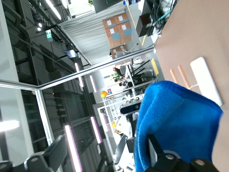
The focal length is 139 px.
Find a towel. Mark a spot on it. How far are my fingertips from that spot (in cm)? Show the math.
Where the fingertips would meet: at (106, 136), depth ≈ 16.4 cm
Towel: at (178, 122), depth ≈ 14.5 cm
Ahead = object depth − fingertip depth = 14.5 − 16.4 = -1.9 cm
Right of the fingertips ≈ 7.7 cm
Down from the fingertips ≈ -2.2 cm
Total distance = √(ahead² + right² + down²) = √((-1.9)² + 7.7² + (-2.2)²) = 8.2 cm
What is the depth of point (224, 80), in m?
0.563
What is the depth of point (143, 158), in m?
0.134
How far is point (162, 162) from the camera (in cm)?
9.8
